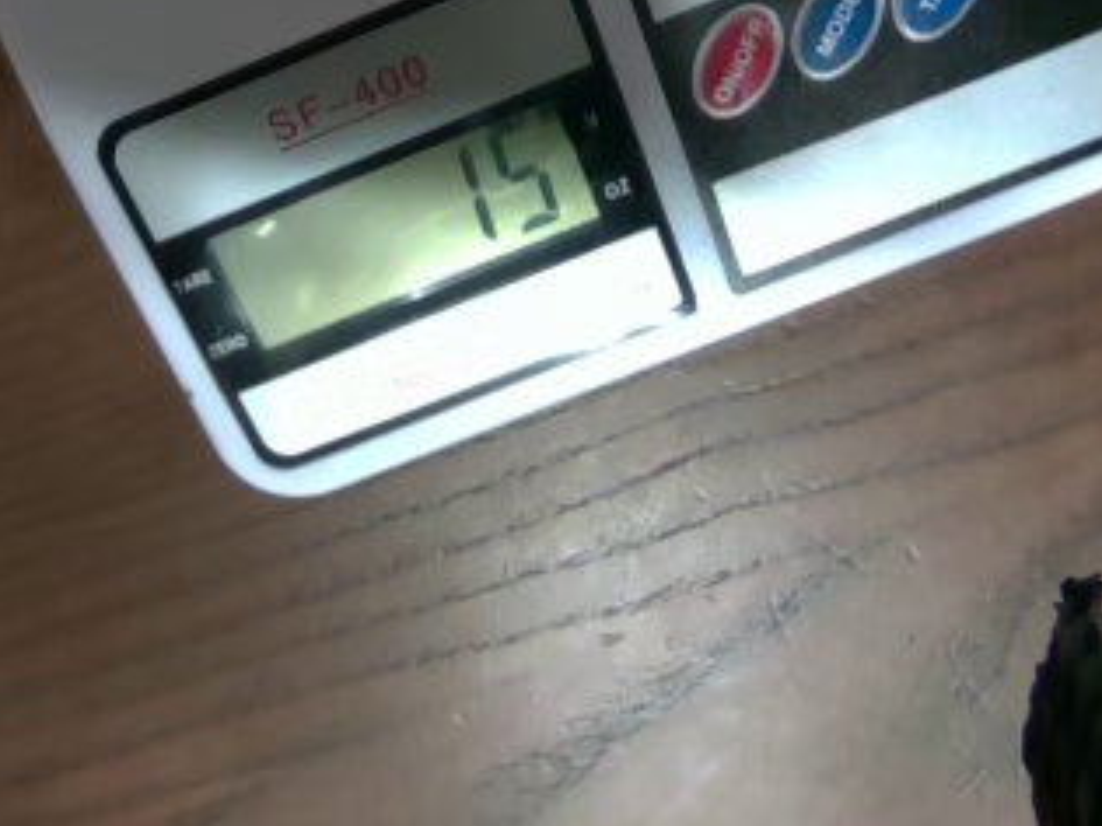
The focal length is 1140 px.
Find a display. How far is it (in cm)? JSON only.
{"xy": [488, 194], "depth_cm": 15.7}
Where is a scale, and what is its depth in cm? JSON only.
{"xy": [526, 92], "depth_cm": 15.2}
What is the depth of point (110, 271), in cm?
17.6
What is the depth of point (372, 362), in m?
0.16
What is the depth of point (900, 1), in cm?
15.2
